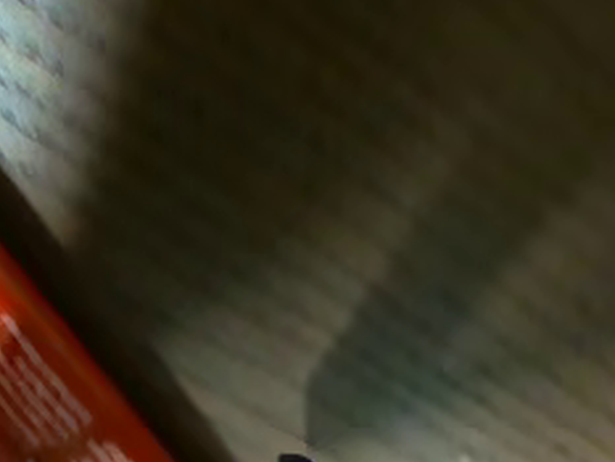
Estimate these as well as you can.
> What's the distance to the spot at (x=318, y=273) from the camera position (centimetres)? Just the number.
9.0
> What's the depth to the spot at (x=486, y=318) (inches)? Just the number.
3.8
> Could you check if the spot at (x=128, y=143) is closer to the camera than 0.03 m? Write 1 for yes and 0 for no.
0
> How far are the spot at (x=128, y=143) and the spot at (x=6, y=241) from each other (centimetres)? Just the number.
1.7
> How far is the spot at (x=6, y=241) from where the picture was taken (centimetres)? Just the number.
8.3
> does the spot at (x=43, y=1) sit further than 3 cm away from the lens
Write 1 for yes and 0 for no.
1
